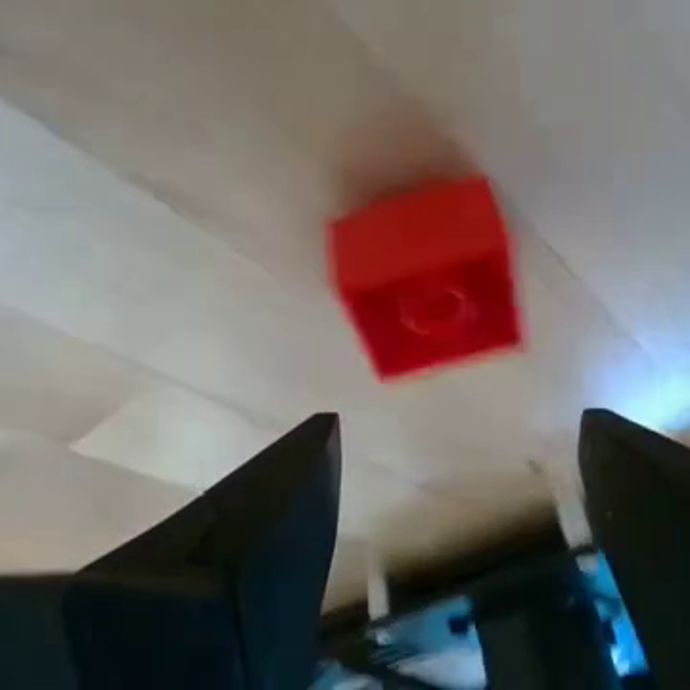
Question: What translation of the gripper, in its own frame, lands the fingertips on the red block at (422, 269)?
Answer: 0.2 inches to the left, 1.1 inches up and 0.5 inches forward.

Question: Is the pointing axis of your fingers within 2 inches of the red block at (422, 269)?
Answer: Yep.

